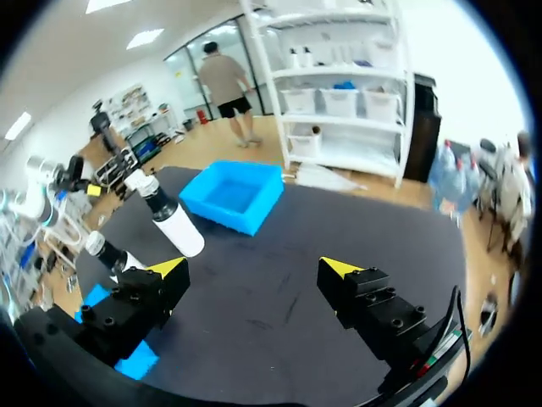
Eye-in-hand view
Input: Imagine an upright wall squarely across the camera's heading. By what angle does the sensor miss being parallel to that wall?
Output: 44 degrees.
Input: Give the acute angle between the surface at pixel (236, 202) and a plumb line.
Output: 89 degrees.
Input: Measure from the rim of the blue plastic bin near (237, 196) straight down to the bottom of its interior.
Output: 69 mm.
